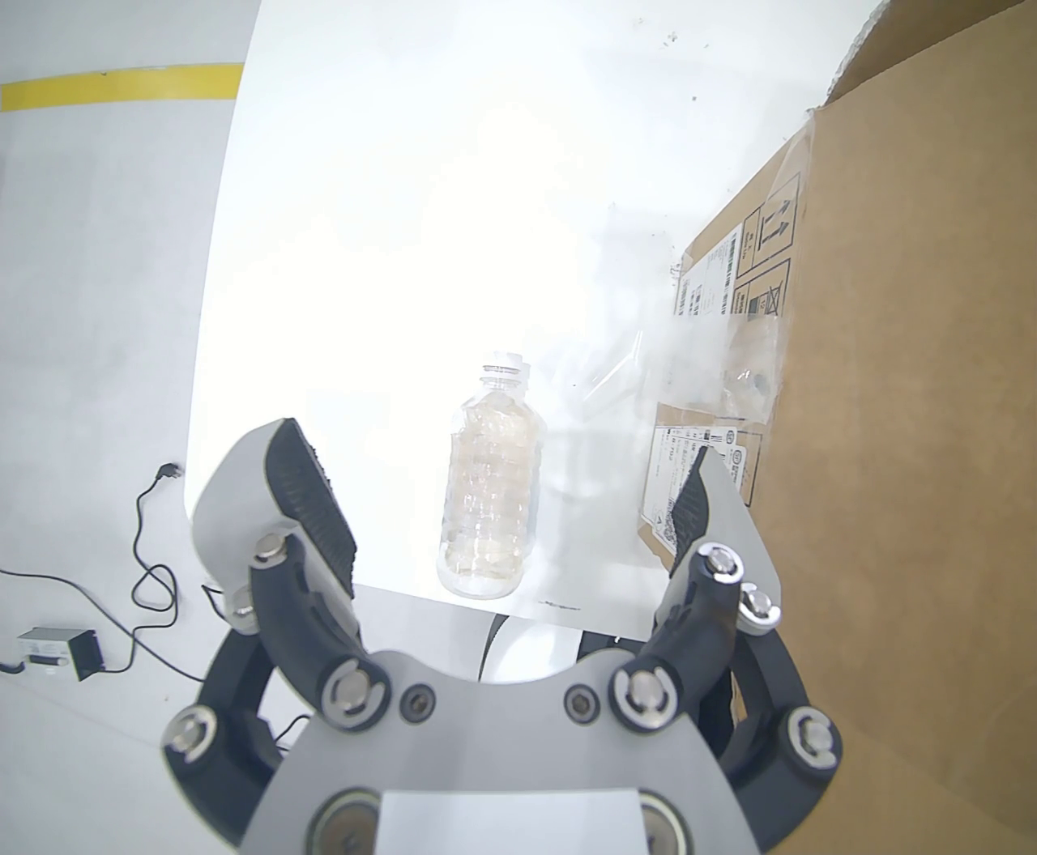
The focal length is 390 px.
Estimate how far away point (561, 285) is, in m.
0.258
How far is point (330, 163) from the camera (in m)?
0.254
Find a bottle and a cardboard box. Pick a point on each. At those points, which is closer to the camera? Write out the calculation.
Bottle: pixel (495, 455), depth ≈ 26.3 cm
Cardboard box: pixel (894, 485), depth ≈ 10.6 cm
Compare the depths: 10.6 < 26.3
Closer to the camera: cardboard box
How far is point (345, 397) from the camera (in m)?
0.281
